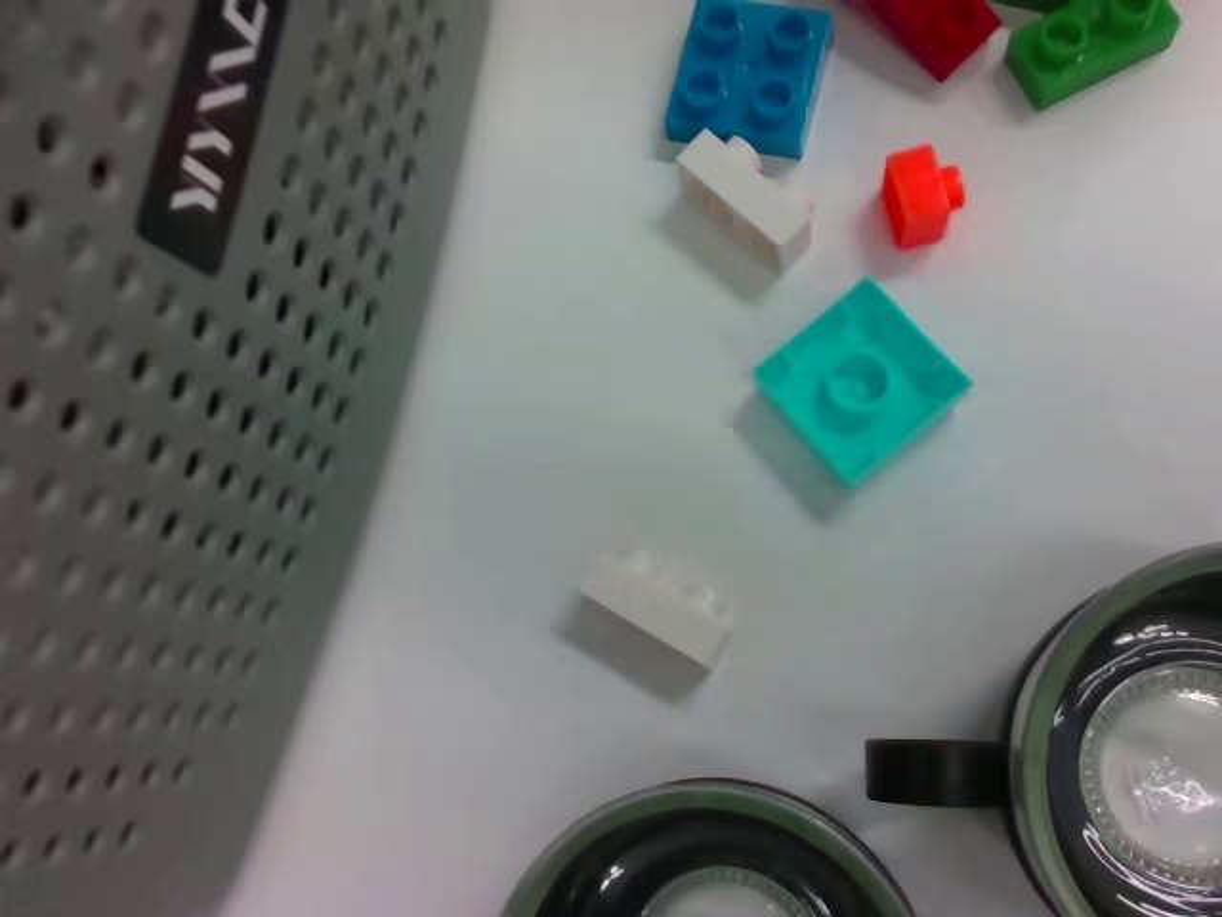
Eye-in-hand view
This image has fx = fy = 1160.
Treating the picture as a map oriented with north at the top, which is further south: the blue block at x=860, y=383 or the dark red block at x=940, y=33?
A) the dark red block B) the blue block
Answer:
B
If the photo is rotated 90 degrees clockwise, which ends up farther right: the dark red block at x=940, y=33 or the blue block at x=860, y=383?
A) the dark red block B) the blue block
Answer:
A
